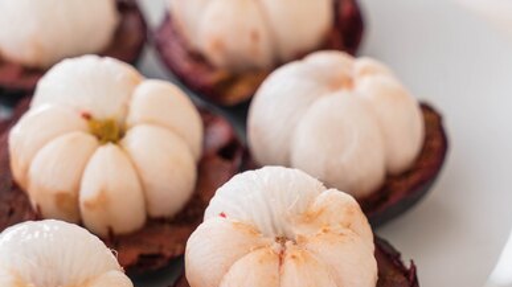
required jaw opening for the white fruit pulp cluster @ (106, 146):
4.6 cm
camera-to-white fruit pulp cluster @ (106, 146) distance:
46.7 cm
